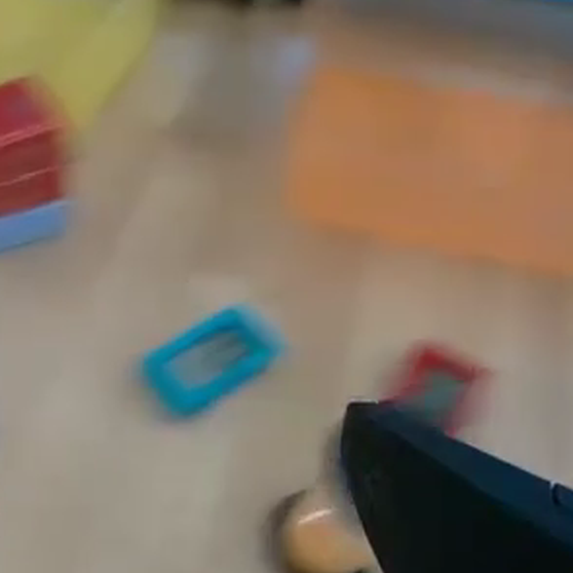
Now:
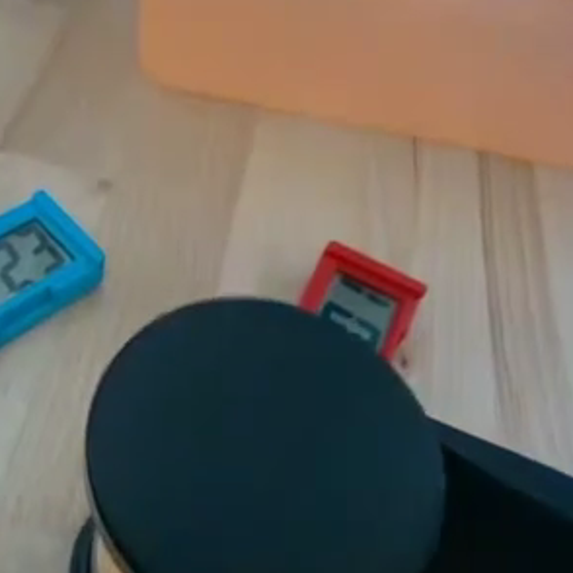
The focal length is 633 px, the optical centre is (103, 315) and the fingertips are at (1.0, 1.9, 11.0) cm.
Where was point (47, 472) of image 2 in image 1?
[244, 480]
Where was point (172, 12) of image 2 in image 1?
[313, 180]
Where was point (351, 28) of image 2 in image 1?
[440, 196]
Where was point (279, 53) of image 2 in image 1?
[389, 206]
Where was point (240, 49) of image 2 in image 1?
[361, 203]
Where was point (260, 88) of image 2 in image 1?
[373, 224]
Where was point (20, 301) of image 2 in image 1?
[229, 375]
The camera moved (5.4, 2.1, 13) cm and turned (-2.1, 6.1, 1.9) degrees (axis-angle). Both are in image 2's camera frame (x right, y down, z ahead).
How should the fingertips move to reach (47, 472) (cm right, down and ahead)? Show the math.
In image 1: (244, 480)
Lens distortion: small
Without the rotation = (244, 480) rotated by (2.1, -6.1, -1.9) degrees = (179, 449)
Parallax in x = 179 - 47 = 132 px
Pixels from centre = 179 - 103 = 76 px
Depth = (focal length * move right - pixels from centre * move ahead) / parallax = (633 * 5.4 - 76 * 13) / 132 = (3418.2 - 988) / 132 = 2430.2 / 132 = 18.4 cm
Right of the camera = (x - centre x) * depth / focal length = (47 - 103) * 18.4 / 633 = -1.6 cm
Down from the camera = (y - centre y) * depth / focal length = (472 - 315) * 18.4 / 633 = 4.6 cm
Offset = (right, down, depth) - fingertips = (-1.6, 4.6, 18.4) - (1.0, 1.9, 11.0) = (-2.6, 2.7, 7.4) cm
Would the fingertips close on that exact spot? no
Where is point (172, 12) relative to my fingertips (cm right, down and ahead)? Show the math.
In image 1: (313, 180)
Lens distortion: small
Without the rotation = (313, 180) rotated by (2.1, -6.1, -1.9) degrees = (237, 154)
Parallax in y = 154 - 12 = 142 px
Pixels from centre = 154 - 315 = -161 px
Depth = (focal length * move down - pixels from centre * move ahead) / parallax = (633 * 2.1 - (-161) * 13) / 142 = (1329.3 - (-2093)) / 142 = 3422.3 / 142 = 24.1 cm
Right of the camera = (x - centre x) * depth / focal length = (172 - 103) * 24.1 / 633 = 2.6 cm
Down from the camera = (y - centre y) * depth / focal length = (12 - 315) * 24.1 / 633 = -11.5 cm
Offset = (right, down, depth) - fingertips = (2.6, -11.5, 24.1) - (1.0, 1.9, 11.0) = (1.6, -13.4, 13.1) cm
Would the fingertips close on that exact spot? no
